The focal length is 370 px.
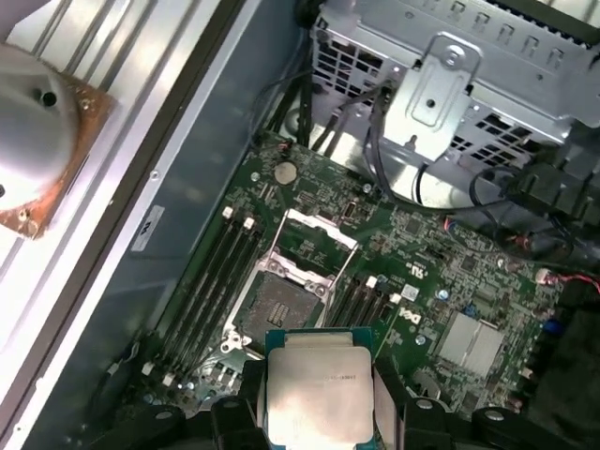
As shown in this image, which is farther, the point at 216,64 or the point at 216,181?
the point at 216,181

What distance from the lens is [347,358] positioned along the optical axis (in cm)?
15.1

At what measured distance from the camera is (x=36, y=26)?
1.203 ft

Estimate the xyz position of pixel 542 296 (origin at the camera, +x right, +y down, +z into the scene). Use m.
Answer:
(0.215, 0.060, 0.325)

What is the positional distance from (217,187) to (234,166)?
0.029 metres

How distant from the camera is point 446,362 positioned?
0.320 meters

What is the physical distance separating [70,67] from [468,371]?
18.45 inches

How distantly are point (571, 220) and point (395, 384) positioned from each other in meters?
0.217

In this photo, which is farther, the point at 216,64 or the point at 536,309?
the point at 536,309

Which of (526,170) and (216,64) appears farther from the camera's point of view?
(526,170)

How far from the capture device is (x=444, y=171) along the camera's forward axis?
34.8cm

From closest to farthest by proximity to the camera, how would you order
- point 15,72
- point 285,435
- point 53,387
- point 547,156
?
point 285,435, point 53,387, point 547,156, point 15,72

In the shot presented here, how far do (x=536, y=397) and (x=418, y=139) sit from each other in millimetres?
228

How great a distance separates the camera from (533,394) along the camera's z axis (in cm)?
30.1

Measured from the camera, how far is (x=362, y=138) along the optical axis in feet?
1.152

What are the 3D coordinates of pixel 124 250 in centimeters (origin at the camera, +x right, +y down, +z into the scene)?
(-8.5, 1.1, 18.2)

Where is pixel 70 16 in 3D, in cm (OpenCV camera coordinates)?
(-22.6, -21.1, 36.6)

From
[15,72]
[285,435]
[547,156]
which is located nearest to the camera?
[285,435]

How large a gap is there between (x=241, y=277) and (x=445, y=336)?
18.4 centimetres

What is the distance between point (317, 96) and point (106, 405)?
0.326 m

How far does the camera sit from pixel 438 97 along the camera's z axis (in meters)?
0.255

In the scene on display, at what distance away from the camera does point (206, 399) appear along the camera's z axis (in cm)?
31.7

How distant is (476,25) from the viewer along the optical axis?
25.8 cm
